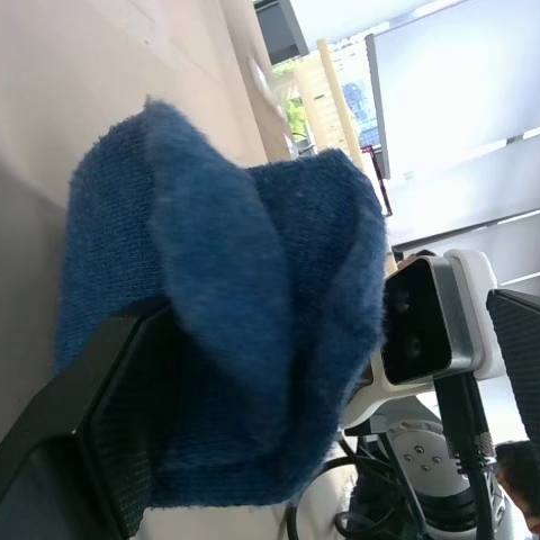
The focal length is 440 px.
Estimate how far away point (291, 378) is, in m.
0.085
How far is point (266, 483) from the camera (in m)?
0.088
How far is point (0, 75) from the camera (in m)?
0.130
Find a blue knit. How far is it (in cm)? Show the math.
Pixel: (266, 255)
Edges: (203, 504), (233, 166)
Size in pixels = √((233 − 203)² + (504 − 166)²) = 339 px
Physical size ≈ 7.1 cm
Distance = focal length × physical size / size in pixels = 440 × 7.1 / 339 = 9.2 cm
